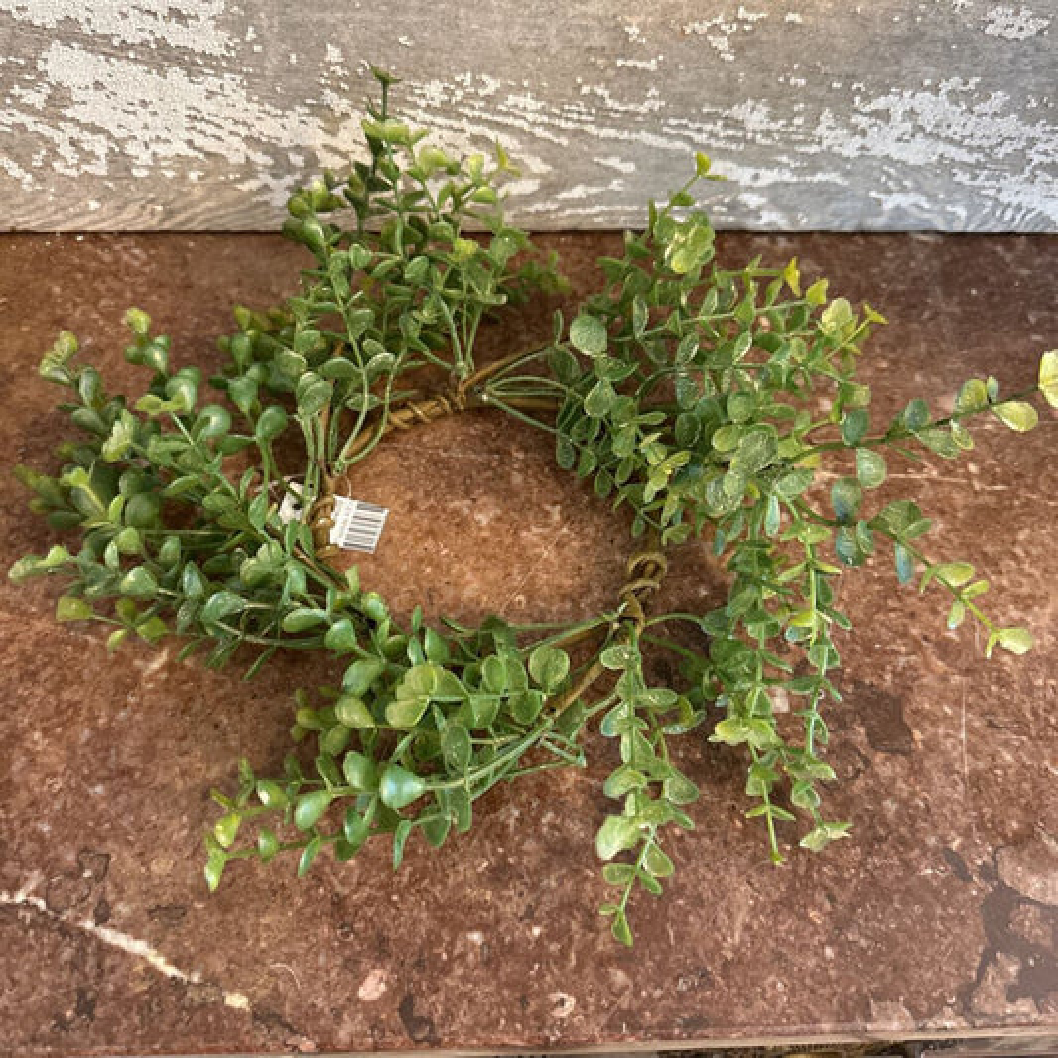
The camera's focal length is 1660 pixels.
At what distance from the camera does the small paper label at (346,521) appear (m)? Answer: 0.510 m
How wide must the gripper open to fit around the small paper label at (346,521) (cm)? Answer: 1.5 cm
